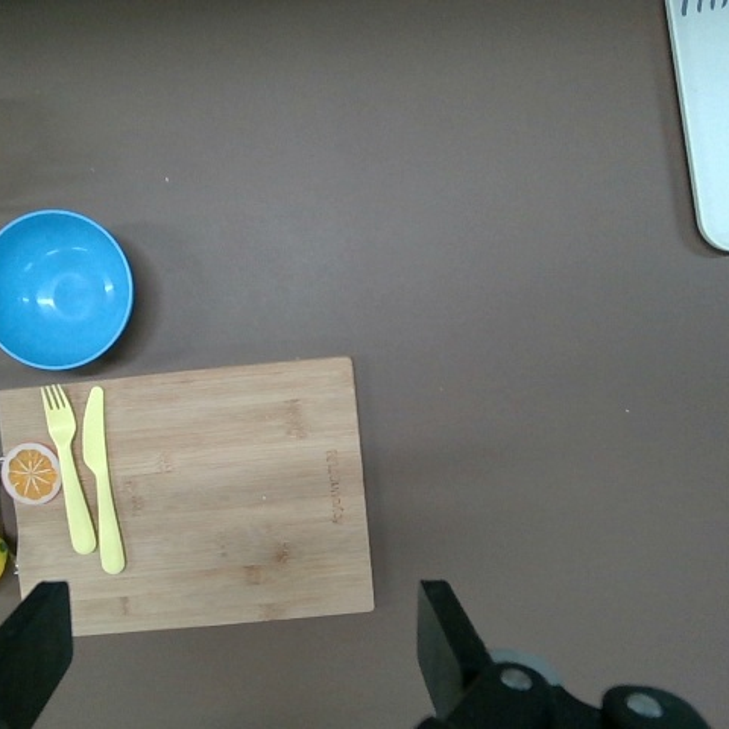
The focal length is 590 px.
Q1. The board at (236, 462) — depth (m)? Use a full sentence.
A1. The board at (236, 462) is at a depth of 0.537 m.

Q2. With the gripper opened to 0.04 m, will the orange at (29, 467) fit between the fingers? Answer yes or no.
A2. No.

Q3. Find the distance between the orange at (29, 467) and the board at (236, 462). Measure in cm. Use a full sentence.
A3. Going straight from the orange at (29, 467) to the board at (236, 462) covers 19.0 cm.

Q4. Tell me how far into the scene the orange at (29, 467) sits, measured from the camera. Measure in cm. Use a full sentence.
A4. From the viewpoint of this photo, the orange at (29, 467) is 53.8 cm away.

